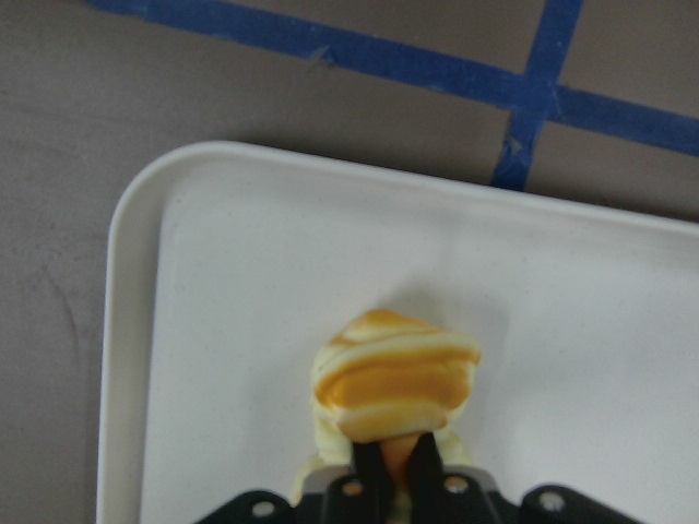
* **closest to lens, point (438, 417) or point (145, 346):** point (438, 417)
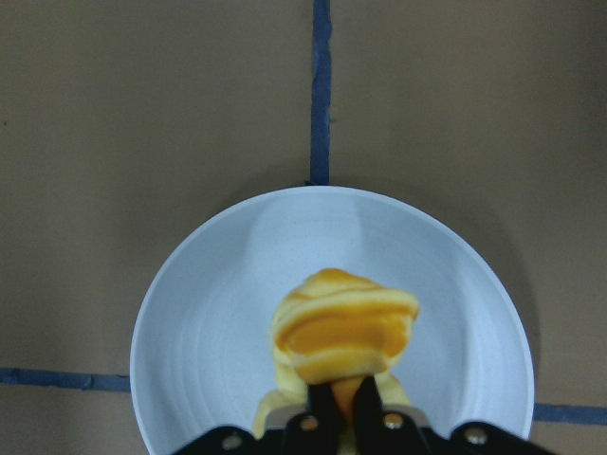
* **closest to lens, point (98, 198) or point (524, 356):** point (524, 356)
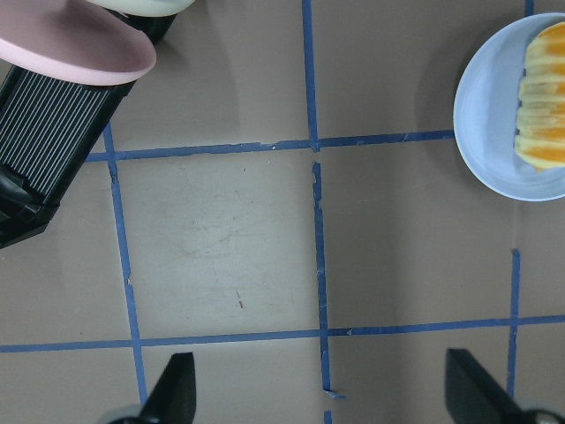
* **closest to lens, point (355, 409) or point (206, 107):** point (206, 107)
